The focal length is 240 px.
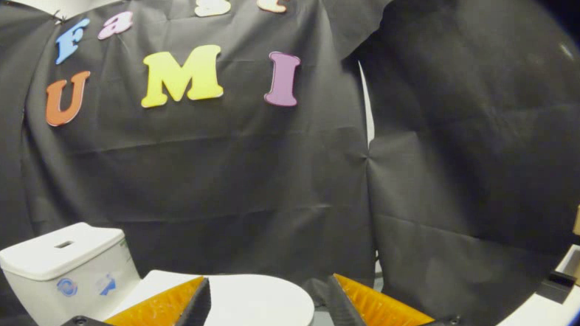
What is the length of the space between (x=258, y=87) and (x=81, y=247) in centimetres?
99.7

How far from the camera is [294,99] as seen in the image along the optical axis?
108.7cm

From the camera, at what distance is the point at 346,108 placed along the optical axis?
1.03 meters

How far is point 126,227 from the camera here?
94.3 cm

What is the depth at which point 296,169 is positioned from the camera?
3.619ft

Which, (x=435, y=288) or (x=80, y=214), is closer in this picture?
(x=435, y=288)

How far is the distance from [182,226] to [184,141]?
0.46m

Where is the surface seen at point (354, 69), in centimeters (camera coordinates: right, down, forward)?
(30.5, -50.6, 100.7)

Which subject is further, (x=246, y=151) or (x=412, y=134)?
(x=246, y=151)

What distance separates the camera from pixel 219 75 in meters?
1.02

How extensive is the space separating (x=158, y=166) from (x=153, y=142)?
13.0 centimetres

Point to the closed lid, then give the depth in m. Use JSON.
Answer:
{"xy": [251, 319], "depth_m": 0.363}

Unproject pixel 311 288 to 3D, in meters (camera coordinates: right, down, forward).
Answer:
(0.124, 0.750, 1.089)

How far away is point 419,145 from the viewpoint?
27.93 inches

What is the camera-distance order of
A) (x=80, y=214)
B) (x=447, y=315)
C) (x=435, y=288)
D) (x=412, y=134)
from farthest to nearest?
(x=80, y=214) > (x=412, y=134) > (x=435, y=288) > (x=447, y=315)

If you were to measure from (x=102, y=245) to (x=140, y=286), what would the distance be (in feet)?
0.55

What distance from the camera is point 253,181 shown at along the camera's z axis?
1069 mm

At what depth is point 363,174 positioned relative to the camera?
1.00 metres
